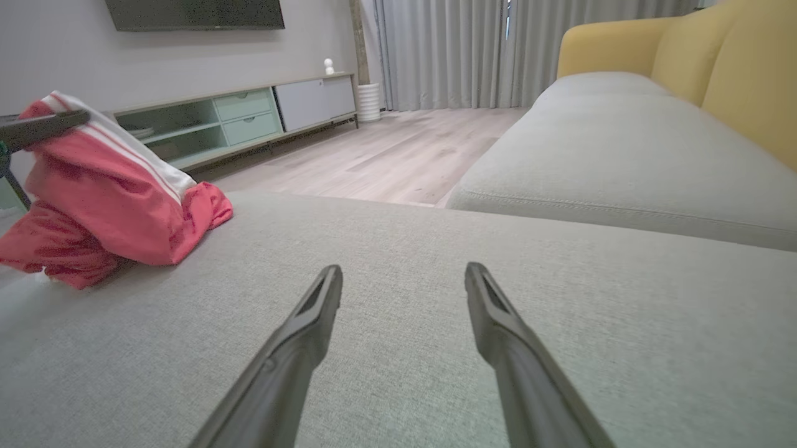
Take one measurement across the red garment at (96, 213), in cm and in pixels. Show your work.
Physical size ~ 15.7 cm
Edge pixels: (57, 278), (140, 143)
Size in pixels = sqrt((140 - 57)**2 + (278 - 143)**2) = 158 px
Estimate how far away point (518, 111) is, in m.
2.981
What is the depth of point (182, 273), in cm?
29.9
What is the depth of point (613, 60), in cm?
200.2
